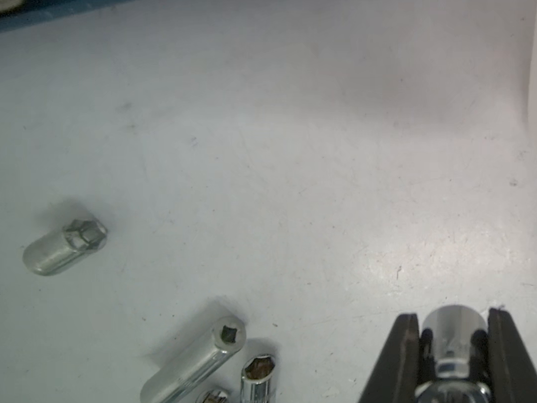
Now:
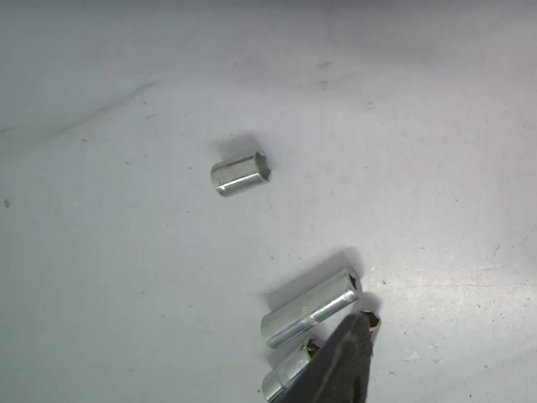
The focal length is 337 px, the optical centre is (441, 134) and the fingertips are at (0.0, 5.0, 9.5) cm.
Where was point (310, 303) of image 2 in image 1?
[182, 365]
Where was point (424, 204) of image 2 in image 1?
[296, 237]
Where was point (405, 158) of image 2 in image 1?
[257, 191]
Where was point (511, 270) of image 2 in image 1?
[422, 290]
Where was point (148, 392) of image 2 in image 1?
out of view
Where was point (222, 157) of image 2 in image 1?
[47, 230]
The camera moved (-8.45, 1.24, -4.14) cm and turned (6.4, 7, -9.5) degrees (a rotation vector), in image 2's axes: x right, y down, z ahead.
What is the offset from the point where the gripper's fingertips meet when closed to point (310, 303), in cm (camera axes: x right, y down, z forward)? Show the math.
Same point in image 1: (182, 365)
Lens distortion: small
With the camera's turn undone = (182, 365) rotated by (-6.4, -7, 9.5) degrees = (33, 398)
Shift in x = 33 − 310 = -277 px
Pixels from centre = 33 − 441 = -408 px
Depth = (focal length × move right − pixels from centre × move ahead) / shift = (337 × (-8.45) − (-408) × (-4.14)) / (-277) = (-2847.65 − 1689.12) / (-277) = -4536.77 / (-277) = 16.4 cm
Right of the camera ≈ -6.5 cm
Down from the camera ≈ 7.7 cm
From the fingertips = (right, down, depth) − fingertips = (-6.5, 7.7, 16.4) − (0.0, 5.0, 9.5) = (-6.5, 2.7, 6.9) cm
Between the fingers? no
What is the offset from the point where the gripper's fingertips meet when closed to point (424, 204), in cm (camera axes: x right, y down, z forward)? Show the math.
Same point in image 1: (296, 237)
Lens distortion: small
With the camera's turn undone = (296, 237) rotated by (-6.4, -7, 9.5) degrees = (217, 256)
Shift in x = 217 − 424 = -207 px
Pixels from centre = 217 − 441 = -224 px
Depth = (focal length × move right − pixels from centre × move ahead) / shift = (337 × (-8.45) − (-224) × (-4.14)) / (-207) = (-2847.65 − 927.36) / (-207) = -3775.01 / (-207) = 18.2 cm
Right of the camera ≈ -0.9 cm
Down from the camera ≈ 3.6 cm
From the fingertips = (right, down, depth) − fingertips = (-0.9, 3.6, 18.2) − (0.0, 5.0, 9.5) = (-0.9, -1.4, 8.7) cm
Between the fingers? no
